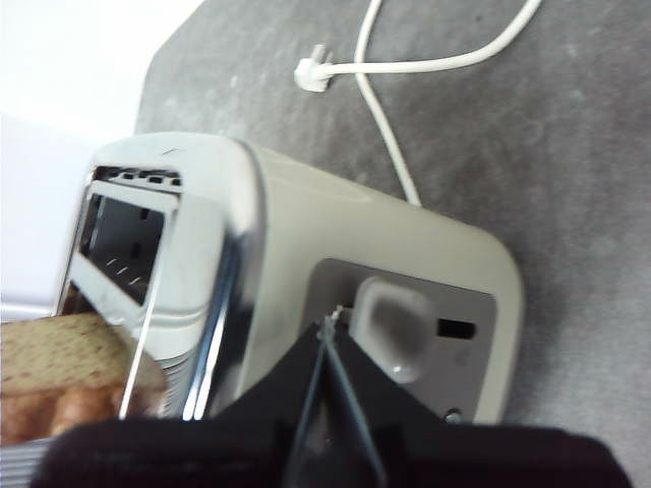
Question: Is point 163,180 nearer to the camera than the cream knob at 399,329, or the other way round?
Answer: the cream knob at 399,329

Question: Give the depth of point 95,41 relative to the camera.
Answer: 92.5cm

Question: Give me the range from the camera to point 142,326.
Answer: 16.9cm

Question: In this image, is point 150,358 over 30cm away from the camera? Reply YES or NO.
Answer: NO

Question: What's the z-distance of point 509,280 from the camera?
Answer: 21.9cm

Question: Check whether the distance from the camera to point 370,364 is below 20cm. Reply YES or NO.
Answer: YES

